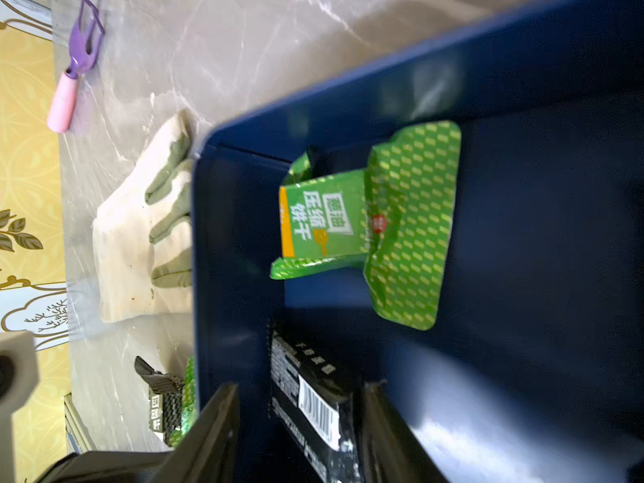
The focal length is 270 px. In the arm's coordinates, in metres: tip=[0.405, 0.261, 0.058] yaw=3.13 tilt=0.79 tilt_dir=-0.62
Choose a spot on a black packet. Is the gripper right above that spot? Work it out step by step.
Black packet: at (316, 395)
Going straight down, the gripper lands at: (315, 380)
Error right in the picture ≈ 0.002 m
Error up in the picture ≈ -0.003 m
Picture right, in the arm's axes = (cos(yaw), sin(yaw)) = (cos(3.13), sin(3.13)) = (-1.000, 0.012)
Picture up, in the arm's axes = (-sin(yaw), cos(yaw)) = (-0.012, -1.000)
Move = error right · picture right + error up · picture up = 0.002 · (-1.000, 0.012) + (-0.003) · (-0.012, -1.000) = (-0.002, 0.003) m
Goal = tip + move = (0.405, 0.261) + (-0.002, 0.003) = (0.403, 0.264) m
Length of the move = √((-0.002)² + 0.003²) = 0.004 m
Lined up (within 0.02 m)? 0.004 < 0.02, so yes
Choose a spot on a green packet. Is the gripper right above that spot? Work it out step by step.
Green packet: at (397, 197)
Going straight down, the gripper lands at: (315, 380)
Error right in the picture ≈ 0.022 m
Error up in the picture ≈ 0.067 m
Picture right, in the arm's axes = (cos(yaw), sin(yaw)) = (cos(3.13), sin(3.13)) = (-1.000, 0.012)
Picture up, in the arm's axes = (-sin(yaw), cos(yaw)) = (-0.012, -1.000)
Move = error right · picture right + error up · picture up = 0.022 · (-1.000, 0.012) + 0.067 · (-0.012, -1.000) = (-0.023, -0.067) m
Goal = tip + move = (0.405, 0.261) + (-0.023, -0.067) = (0.382, 0.194) m
Length of the move = √((-0.023)² + (-0.067)²) = 0.071 m
Lined up (within 0.02 m)? 0.071 ≥ 0.02, so no
